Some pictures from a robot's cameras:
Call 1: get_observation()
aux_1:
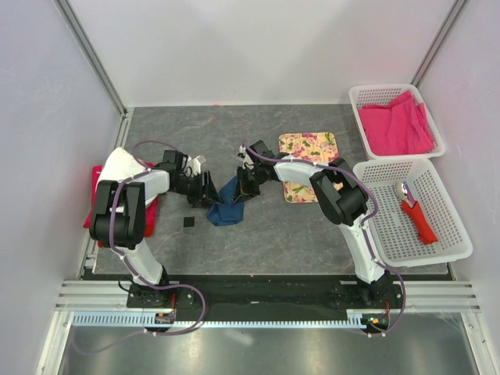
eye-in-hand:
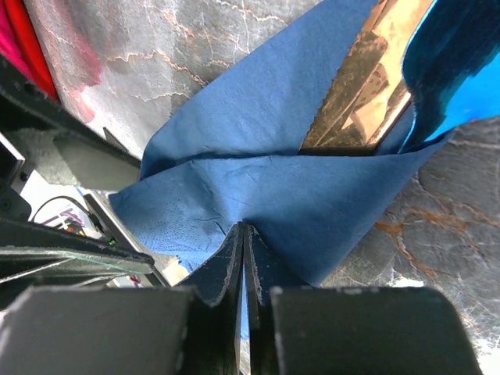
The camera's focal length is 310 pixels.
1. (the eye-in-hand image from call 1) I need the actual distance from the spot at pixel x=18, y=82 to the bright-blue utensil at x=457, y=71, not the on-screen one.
6.7 inches
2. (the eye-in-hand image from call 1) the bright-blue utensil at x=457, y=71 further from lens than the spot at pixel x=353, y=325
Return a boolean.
true
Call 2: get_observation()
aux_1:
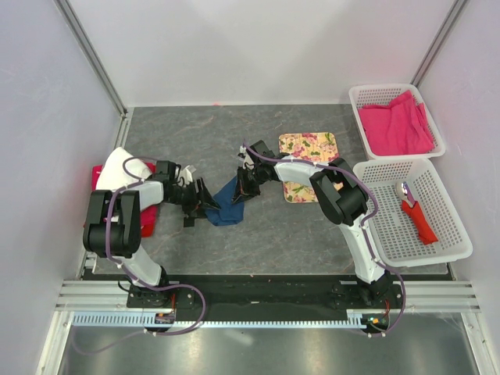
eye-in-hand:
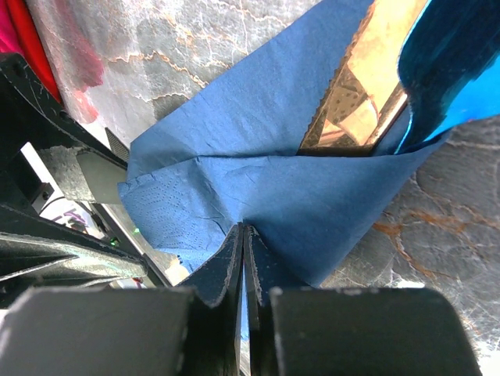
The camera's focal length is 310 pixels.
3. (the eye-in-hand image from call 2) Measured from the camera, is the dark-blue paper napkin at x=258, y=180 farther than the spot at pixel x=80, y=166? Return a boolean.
false
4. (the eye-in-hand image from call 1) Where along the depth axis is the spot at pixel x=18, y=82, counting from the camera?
5.5 inches
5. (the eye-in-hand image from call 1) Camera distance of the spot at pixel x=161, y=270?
14.3 inches
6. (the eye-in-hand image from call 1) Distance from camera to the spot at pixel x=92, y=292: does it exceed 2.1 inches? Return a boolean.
false
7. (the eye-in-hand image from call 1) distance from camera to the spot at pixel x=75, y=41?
8.0 inches
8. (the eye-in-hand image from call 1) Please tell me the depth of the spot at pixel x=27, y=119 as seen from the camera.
5.6 inches
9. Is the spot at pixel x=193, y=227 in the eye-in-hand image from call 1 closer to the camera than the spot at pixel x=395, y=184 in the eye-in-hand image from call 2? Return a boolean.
false
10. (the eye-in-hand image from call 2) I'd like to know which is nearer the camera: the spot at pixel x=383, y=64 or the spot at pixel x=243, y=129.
the spot at pixel x=383, y=64
